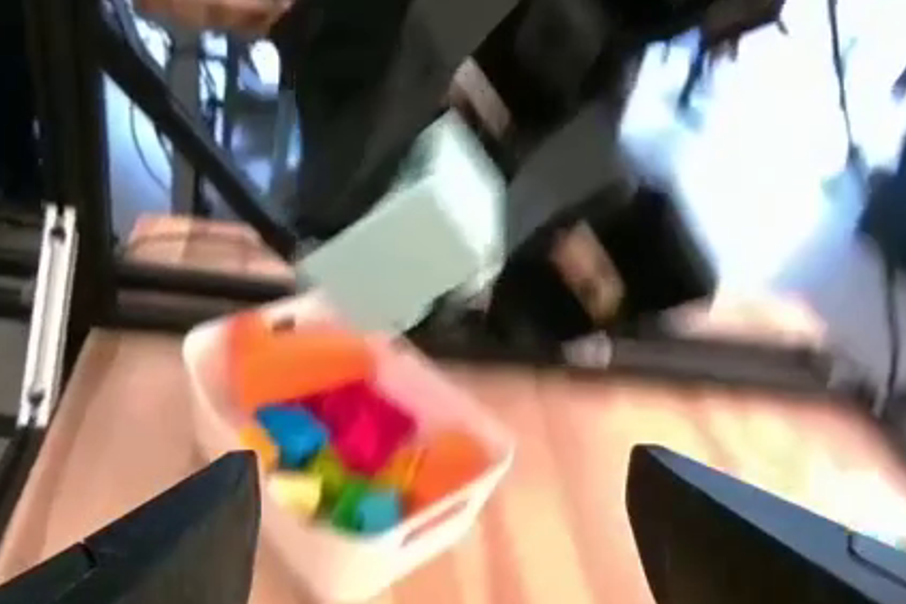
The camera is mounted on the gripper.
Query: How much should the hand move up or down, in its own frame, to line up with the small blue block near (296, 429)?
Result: Move 147 mm down.
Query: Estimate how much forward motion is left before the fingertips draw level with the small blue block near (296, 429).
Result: Approx. 328 mm.
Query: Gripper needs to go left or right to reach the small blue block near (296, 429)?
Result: Left, that's it.
